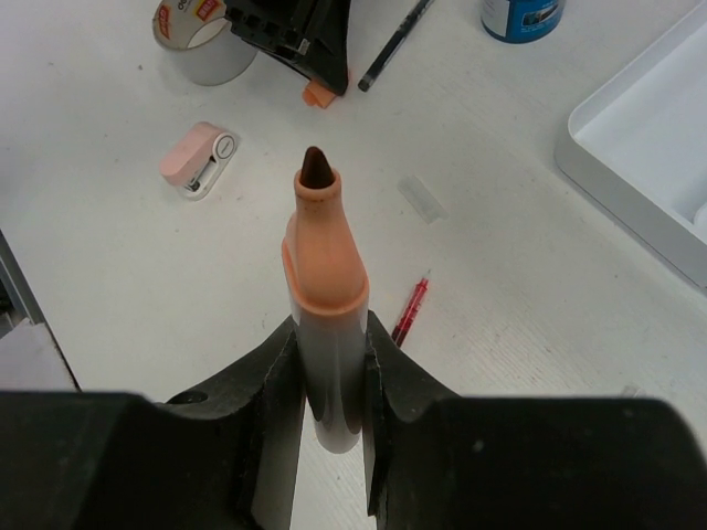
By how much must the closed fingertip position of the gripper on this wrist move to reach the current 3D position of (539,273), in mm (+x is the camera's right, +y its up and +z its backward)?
(135, 15, -150)

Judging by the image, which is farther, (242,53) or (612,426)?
(242,53)

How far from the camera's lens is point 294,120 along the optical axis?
0.378m

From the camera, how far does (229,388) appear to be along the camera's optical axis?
80 mm

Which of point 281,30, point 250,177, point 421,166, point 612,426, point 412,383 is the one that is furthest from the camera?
point 250,177

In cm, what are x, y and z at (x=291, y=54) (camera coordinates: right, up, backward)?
(-4.3, 14.8, -29.3)

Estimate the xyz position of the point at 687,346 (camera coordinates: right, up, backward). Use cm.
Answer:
(21.0, -4.7, -26.9)

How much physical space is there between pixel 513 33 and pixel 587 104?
0.329ft

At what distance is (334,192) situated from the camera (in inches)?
2.81

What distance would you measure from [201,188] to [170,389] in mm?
168

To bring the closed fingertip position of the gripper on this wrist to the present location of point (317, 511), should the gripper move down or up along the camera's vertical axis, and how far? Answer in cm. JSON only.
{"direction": "down", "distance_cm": 14.7}

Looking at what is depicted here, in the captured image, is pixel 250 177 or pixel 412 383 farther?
pixel 250 177

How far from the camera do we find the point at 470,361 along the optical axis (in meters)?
0.295

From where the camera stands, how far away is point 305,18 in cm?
27.5

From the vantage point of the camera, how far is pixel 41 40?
48.3 cm

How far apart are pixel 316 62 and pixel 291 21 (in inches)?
1.69

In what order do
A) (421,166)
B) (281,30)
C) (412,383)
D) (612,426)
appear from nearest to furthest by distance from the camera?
(612,426), (412,383), (281,30), (421,166)

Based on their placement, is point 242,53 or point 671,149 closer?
point 671,149

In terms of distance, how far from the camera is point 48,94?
0.458m

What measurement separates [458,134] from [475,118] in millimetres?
18

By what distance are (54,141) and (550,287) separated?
485mm

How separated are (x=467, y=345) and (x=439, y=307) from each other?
0.033 meters

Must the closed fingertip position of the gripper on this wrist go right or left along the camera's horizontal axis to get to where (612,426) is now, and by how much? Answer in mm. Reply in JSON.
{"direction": "right", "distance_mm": 26}

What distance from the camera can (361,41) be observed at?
0.384 m

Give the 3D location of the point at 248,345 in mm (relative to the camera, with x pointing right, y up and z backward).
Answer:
(-82, -57, -334)

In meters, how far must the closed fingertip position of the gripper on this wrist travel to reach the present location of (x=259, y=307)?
0.203

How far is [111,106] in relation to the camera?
0.432 meters
